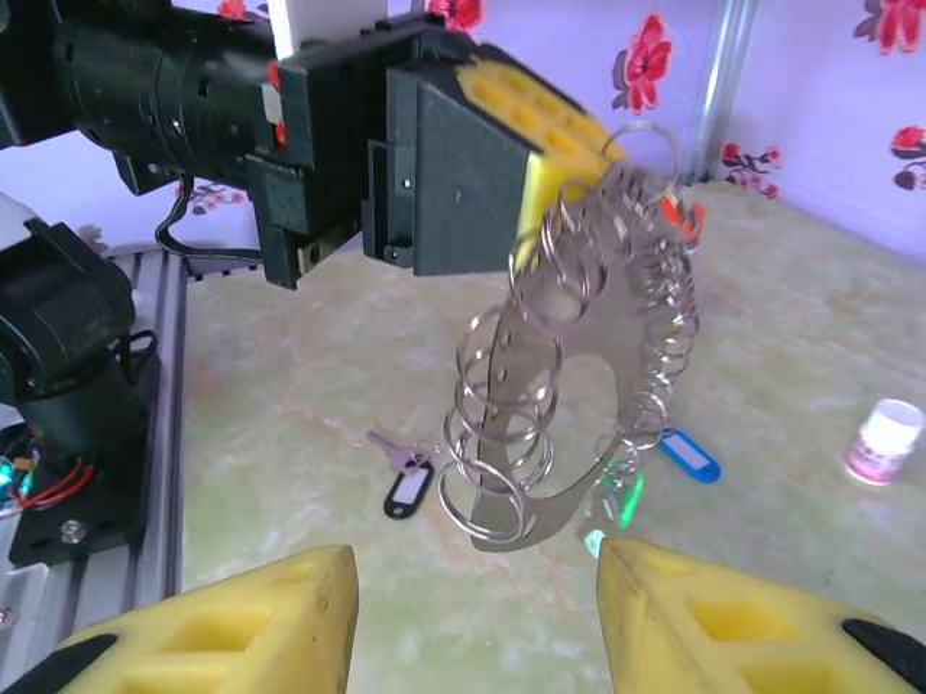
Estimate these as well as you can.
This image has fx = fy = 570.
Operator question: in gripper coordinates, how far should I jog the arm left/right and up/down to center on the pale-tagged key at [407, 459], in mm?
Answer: It's 42 millimeters left and 156 millimeters down in the gripper's frame.
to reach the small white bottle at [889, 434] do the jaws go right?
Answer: Yes.
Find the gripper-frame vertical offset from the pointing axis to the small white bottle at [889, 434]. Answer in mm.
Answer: The gripper should go 114 millimeters down.
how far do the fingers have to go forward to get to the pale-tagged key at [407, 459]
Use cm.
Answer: I'd say 24.6 centimeters.
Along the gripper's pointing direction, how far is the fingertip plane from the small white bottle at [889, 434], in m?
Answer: Around 0.211 meters forward.
